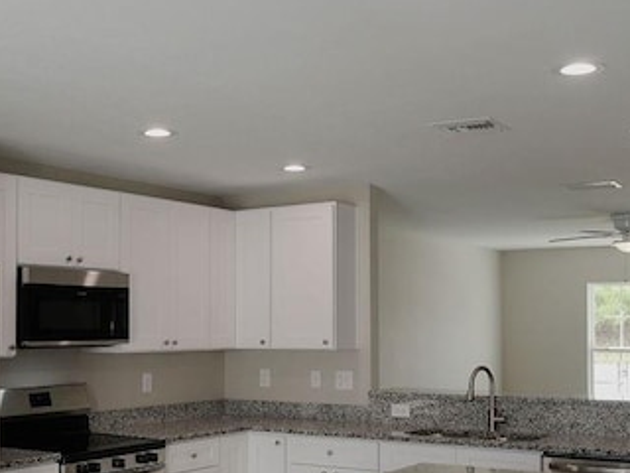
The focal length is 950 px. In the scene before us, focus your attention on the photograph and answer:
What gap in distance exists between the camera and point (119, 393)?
17.8 ft

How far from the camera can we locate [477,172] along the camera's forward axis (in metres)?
5.54

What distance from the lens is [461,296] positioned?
10234mm

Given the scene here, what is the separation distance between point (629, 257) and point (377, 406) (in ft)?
18.5

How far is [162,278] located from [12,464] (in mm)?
1745

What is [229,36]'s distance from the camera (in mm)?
2938

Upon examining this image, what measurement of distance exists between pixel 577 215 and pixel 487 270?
324 centimetres

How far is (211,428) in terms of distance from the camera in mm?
5390

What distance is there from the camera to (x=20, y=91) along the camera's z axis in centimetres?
353

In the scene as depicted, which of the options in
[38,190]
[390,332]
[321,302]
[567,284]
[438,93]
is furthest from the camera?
[567,284]

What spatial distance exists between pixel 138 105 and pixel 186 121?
1.09 feet

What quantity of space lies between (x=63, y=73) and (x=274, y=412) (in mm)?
3393

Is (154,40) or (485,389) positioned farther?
(485,389)

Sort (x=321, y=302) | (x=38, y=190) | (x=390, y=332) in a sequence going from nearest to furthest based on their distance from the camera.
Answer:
(x=38, y=190)
(x=321, y=302)
(x=390, y=332)

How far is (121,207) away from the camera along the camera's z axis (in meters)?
5.16

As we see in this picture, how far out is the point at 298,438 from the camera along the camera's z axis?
5440 millimetres

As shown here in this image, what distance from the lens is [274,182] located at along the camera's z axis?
19.0 ft

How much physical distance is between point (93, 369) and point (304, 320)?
1306 millimetres

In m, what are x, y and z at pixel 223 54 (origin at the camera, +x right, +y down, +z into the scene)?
(-0.30, -0.59, 3.12)

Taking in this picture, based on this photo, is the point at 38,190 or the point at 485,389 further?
the point at 485,389

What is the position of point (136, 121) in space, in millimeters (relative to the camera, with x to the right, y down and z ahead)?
(-764, -492, 4056)

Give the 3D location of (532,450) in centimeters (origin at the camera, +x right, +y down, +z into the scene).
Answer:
(105, 104, 466)

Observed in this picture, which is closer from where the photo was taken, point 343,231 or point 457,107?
point 457,107
